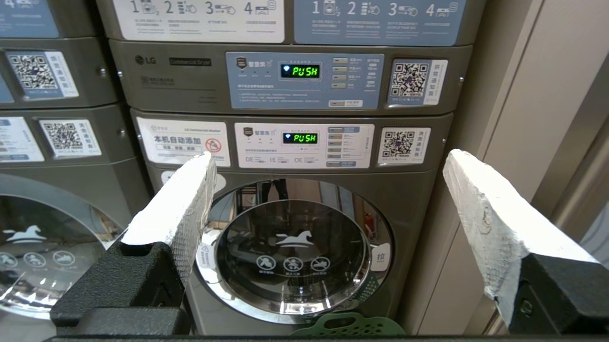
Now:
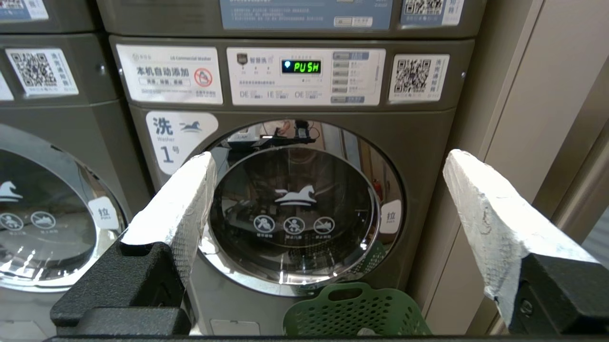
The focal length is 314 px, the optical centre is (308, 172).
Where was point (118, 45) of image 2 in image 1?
[138, 118]
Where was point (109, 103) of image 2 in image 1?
[127, 160]
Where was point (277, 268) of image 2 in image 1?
[277, 299]
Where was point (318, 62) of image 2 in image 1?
[314, 135]
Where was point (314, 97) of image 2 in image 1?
[312, 162]
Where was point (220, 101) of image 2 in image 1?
[227, 164]
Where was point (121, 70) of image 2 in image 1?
[139, 136]
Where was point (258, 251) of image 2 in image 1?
[258, 282]
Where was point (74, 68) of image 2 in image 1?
[98, 134]
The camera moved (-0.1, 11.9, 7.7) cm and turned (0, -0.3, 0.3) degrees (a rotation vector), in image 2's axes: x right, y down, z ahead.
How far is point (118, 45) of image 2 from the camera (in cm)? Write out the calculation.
Match in image 1: (138, 118)
Lens distortion: small
With the camera's turn undone = (138, 118) rotated by (0, 0.3, -0.3) degrees = (140, 119)
Parallax in y = 119 − 45 = 74 px
Pixels from centre = 119 − 172 = -53 px
Depth = (focal length × move down − pixels from centre × move ahead) / parallax = (314 × 11.9 − (-53) × 7.7) / 74 = (3736.6 − (-408.1)) / 74 = 4144.7 / 74 = 56.0 cm
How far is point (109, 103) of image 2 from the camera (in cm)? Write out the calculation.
Match in image 1: (127, 160)
Lens distortion: small
With the camera's turn undone = (127, 160) rotated by (0, 0.3, -0.3) degrees = (129, 161)
Parallax in y = 161 − 103 = 58 px
Pixels from centre = 161 − 172 = -11 px
Depth = (focal length × move down − pixels from centre × move ahead) / parallax = (314 × 11.9 − (-11) × 7.7) / 58 = (3736.6 − (-84.7)) / 58 = 3821.3 / 58 = 65.9 cm
